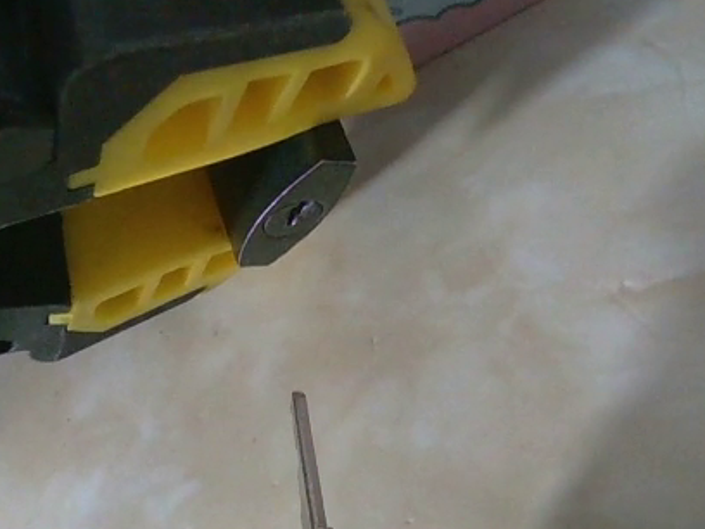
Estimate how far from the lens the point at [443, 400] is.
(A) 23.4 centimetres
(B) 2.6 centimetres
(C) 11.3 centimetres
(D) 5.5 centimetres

C

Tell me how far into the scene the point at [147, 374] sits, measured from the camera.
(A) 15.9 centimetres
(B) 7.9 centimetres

A

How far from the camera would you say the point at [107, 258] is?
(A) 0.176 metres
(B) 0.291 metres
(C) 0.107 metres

C

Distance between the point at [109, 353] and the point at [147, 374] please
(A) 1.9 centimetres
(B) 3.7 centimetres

A

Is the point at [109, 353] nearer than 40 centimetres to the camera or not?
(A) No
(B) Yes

B

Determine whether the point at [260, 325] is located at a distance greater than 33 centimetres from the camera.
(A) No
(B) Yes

A

